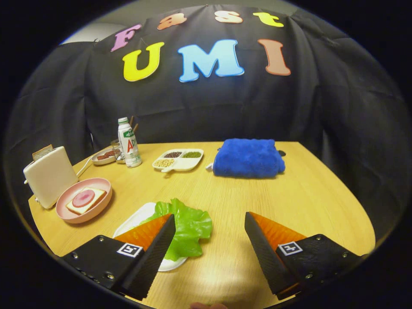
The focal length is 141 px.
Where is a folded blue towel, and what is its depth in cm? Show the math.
Position in the image: (248, 157)
Edges: (214, 157), (282, 159)
Size in the image = sqrt((282 - 214)**2 + (159 - 157)**2) = 68 px
Real size ~ 18.4 cm
Distance from the camera = focal length * real size / size in the image = 141 * 18.4 / 68 = 38.2 cm
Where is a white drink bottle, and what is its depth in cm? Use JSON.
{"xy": [129, 142], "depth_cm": 44.2}
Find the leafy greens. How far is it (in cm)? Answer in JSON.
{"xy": [186, 227], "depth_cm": 17.9}
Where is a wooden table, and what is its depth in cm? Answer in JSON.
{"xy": [297, 197], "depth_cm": 25.3}
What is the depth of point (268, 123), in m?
0.72
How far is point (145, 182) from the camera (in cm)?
37.4
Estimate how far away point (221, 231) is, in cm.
20.3
